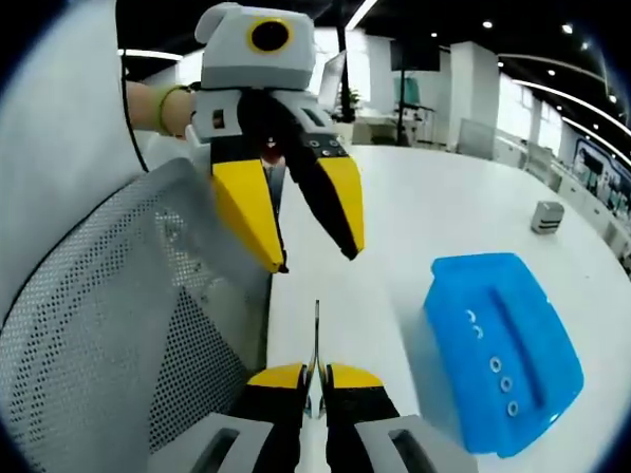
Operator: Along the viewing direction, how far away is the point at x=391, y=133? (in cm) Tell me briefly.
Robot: That's 237.8 centimeters.
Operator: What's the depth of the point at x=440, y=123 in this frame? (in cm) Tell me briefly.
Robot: It's roughly 352.0 centimeters from the lens.
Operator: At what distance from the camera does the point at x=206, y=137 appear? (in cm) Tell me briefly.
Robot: 8.7 centimeters.
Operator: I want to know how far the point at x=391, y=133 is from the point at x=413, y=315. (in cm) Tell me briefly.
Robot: ~269.3 centimeters
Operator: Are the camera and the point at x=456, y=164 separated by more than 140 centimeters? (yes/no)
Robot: No.
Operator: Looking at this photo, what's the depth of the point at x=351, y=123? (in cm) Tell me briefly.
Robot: It's roughly 81.7 centimeters from the lens.
